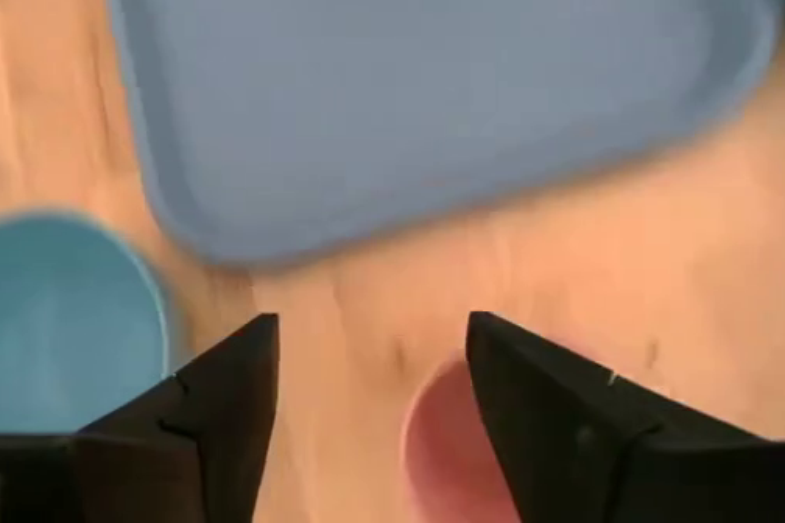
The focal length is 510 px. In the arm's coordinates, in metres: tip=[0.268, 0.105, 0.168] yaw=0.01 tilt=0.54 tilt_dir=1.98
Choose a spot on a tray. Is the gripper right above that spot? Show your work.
Tray: pixel (363, 94)
Going straight down, the gripper lands at: (412, 321)
Offset right in the image ≈ -0.026 m
Offset up in the image ≈ 0.131 m
Image right, in the arm's axes = (cos(yaw), sin(yaw)) = (cos(0.01), sin(0.01)) = (1.000, 0.010)
Image up, in the arm's axes = (-sin(yaw), cos(yaw)) = (-0.010, 1.000)
Move = offset right · image right + offset up · image up = -0.026 · (1.000, 0.010) + 0.131 · (-0.010, 1.000) = (-0.027, 0.131) m
Target = tip + move = (0.268, 0.105) + (-0.027, 0.131) = (0.241, 0.236) m
Length of the move = √((-0.027)² + 0.131²) = 0.134 m
Lined up (within 0.02 m)? 0.134 ≥ 0.02, so no
